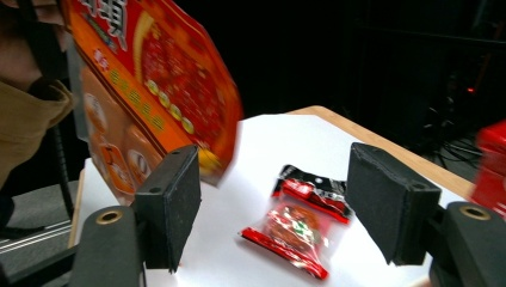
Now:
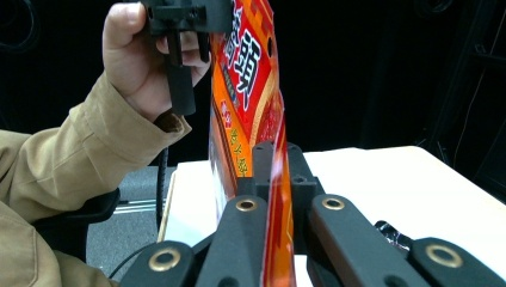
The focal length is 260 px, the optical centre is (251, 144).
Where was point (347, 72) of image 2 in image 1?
[256, 53]
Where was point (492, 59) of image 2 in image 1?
[368, 29]
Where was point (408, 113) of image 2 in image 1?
[316, 84]
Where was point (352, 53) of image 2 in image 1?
[257, 34]
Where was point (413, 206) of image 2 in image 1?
[315, 150]
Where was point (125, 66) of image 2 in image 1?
out of view
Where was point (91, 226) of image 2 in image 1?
out of view
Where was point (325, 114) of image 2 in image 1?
[243, 96]
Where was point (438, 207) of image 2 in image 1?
[334, 147]
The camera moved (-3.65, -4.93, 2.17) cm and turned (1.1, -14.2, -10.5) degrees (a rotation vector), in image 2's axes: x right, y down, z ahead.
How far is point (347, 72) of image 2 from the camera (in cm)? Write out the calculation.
Match in image 1: (256, 53)
Lens distortion: small
Corrected for the turn = (256, 53) rotated by (-1.1, 14.2, 10.5) degrees = (339, 63)
Parallax in y = 63 − 72 = -9 px, too small to triangulate
Depth by eye ≈ 126.9 cm
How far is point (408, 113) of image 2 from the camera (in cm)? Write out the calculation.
Match in image 1: (316, 84)
Lens distortion: small
Corrected for the turn = (316, 84) rotated by (-1.1, 14.2, 10.5) degrees = (401, 104)
Parallax in y = 104 − 113 = -9 px, too small to triangulate
Depth by eye ≈ 140.5 cm
